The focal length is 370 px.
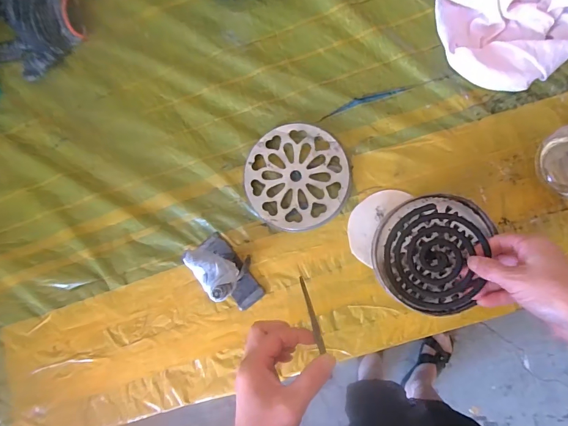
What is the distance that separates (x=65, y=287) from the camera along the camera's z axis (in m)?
0.543

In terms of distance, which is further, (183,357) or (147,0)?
(147,0)

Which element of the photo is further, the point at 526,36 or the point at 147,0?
the point at 147,0

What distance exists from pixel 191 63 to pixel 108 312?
1.207 feet

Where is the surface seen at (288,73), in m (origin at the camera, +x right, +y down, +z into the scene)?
(0.008, -0.189, 0.522)

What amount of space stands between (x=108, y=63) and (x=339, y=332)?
1.645ft

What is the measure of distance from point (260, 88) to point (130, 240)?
0.280m

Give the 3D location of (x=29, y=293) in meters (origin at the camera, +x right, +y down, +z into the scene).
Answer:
(-0.367, 0.119, 0.554)

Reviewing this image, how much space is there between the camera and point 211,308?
1.669ft

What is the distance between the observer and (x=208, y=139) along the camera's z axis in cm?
53.4

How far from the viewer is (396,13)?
1.673 ft

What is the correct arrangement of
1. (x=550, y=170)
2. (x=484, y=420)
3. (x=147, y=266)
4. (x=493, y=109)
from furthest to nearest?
1. (x=484, y=420)
2. (x=147, y=266)
3. (x=493, y=109)
4. (x=550, y=170)

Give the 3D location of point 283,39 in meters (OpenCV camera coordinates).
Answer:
(0.001, -0.237, 0.531)

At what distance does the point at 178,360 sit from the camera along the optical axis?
1.660 feet

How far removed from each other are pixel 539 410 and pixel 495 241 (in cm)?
104.6

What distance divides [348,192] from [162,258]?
0.901 feet

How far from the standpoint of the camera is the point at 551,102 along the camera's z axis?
18.21 inches

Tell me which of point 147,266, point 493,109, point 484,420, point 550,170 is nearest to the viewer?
point 550,170

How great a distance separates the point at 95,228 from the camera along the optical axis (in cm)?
54.8

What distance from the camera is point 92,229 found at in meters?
0.548

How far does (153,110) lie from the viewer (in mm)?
548

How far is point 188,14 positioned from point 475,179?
0.454 m

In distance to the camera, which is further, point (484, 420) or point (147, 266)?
point (484, 420)
